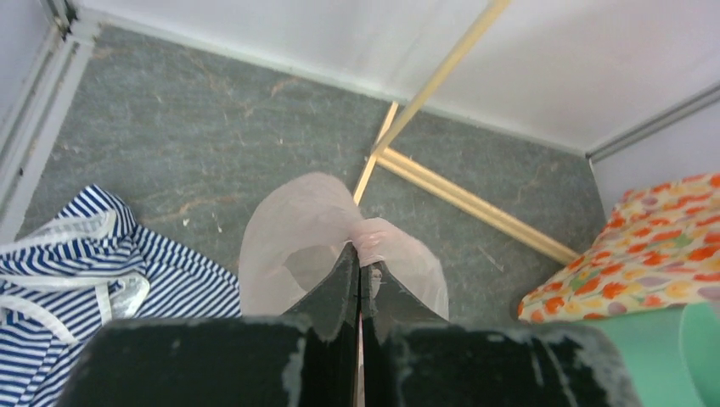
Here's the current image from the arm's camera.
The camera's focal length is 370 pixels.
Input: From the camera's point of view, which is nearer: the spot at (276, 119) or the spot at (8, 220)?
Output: spot at (8, 220)
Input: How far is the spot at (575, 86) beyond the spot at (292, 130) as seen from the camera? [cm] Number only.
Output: 10.7
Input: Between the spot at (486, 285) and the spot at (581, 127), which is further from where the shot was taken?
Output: spot at (581, 127)
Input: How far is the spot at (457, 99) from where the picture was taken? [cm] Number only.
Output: 79.9
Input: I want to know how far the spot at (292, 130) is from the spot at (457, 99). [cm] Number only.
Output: 37.4
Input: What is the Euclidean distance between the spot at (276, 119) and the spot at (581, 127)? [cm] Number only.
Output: 72.2
